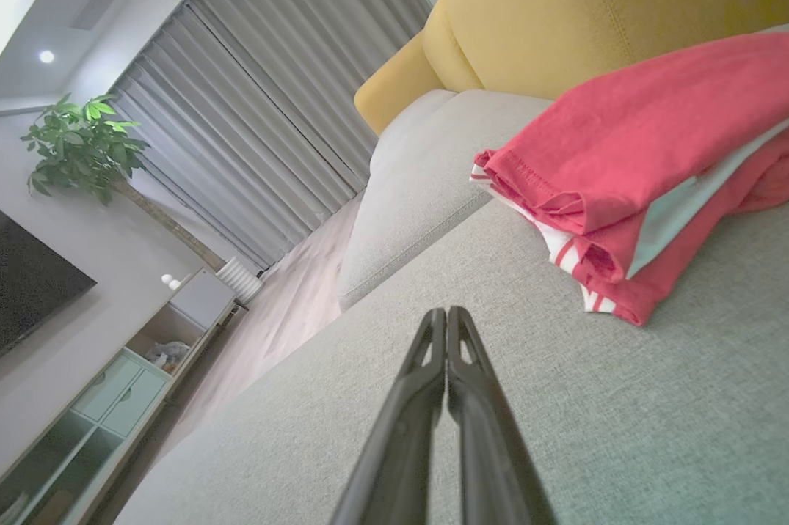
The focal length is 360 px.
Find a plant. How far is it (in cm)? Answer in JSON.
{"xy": [84, 143], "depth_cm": 242.6}
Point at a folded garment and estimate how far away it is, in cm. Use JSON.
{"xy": [671, 158], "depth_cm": 15.8}
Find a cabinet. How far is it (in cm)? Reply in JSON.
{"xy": [119, 378], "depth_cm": 189.1}
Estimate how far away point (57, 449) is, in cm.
162.6
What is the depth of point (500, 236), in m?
0.32
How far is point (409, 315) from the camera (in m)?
0.32
